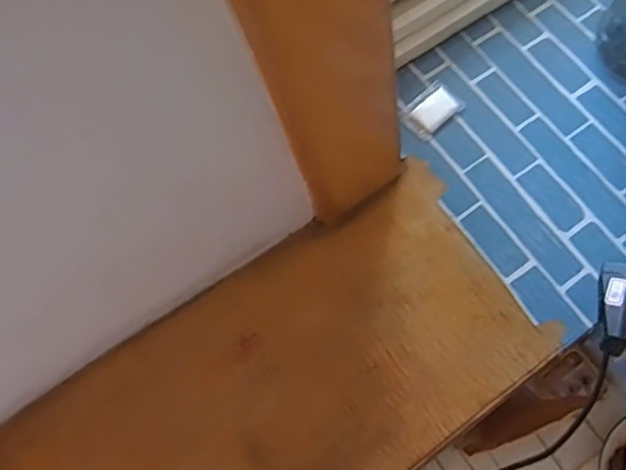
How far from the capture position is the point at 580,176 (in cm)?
53.5

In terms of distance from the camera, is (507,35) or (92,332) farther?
(507,35)

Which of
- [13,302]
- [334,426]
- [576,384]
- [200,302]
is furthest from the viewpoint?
[576,384]

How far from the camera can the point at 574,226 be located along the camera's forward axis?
1.704 ft

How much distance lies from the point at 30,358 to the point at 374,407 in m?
0.283

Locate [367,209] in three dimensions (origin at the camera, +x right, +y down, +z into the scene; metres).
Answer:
(0.056, -0.026, 0.553)

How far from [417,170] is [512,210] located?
102 millimetres

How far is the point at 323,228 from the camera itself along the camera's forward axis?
1.804 ft

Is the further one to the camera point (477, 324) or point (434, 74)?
point (434, 74)

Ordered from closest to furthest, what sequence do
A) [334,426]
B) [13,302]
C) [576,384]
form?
1. [13,302]
2. [334,426]
3. [576,384]

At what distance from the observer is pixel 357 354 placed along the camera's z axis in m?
0.519

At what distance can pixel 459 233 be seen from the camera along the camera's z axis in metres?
0.540

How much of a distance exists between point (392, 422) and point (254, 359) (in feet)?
0.443

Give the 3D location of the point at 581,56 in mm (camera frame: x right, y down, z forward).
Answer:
(295, -195, 577)

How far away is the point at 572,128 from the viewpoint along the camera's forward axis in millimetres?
553

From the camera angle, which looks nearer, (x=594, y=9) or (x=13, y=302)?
(x=13, y=302)

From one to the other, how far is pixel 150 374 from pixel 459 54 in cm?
44.7

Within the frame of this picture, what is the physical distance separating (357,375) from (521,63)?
370 mm

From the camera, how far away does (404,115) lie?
586mm

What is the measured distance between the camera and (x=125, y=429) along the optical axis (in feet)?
1.753

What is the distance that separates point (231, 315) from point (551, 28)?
459 millimetres

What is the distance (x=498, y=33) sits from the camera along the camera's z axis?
600mm

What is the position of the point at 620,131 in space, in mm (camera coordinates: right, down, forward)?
(316, -105, 543)
